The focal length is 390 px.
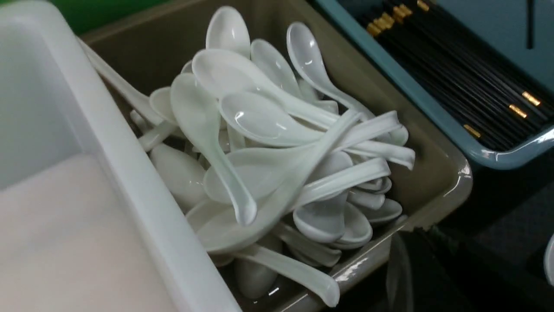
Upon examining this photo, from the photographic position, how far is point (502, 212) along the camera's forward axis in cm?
38.4

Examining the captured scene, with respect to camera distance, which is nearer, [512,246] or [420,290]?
[420,290]

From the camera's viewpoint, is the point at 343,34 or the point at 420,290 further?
the point at 343,34

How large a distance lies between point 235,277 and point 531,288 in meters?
0.263

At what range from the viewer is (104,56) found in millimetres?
372

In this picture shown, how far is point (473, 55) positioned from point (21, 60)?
47.9 cm

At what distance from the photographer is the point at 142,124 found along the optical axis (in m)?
0.372

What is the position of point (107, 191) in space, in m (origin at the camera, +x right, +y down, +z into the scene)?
(-0.165, 0.030, 0.380)

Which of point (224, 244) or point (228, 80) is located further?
point (228, 80)

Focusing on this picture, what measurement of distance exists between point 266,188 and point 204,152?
54 mm

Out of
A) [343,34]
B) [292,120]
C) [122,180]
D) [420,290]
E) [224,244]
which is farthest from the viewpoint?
[343,34]

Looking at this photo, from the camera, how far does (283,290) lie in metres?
0.299

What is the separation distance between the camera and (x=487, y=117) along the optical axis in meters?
0.440

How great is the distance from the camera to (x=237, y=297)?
0.317 metres

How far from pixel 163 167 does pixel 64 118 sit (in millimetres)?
113

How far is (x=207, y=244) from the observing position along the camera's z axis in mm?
275

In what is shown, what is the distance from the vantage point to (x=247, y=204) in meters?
0.241

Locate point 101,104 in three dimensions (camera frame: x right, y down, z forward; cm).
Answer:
(-11.7, -3.7, 25.9)

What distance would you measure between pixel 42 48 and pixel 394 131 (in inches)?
11.03

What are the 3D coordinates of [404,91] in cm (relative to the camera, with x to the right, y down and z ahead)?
(11.3, -6.2, 35.3)

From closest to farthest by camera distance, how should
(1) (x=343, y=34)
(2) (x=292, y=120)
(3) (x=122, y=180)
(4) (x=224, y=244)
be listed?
(3) (x=122, y=180) → (4) (x=224, y=244) → (2) (x=292, y=120) → (1) (x=343, y=34)

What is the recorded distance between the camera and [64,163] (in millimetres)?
397

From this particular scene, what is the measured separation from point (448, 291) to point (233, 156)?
8.98 inches
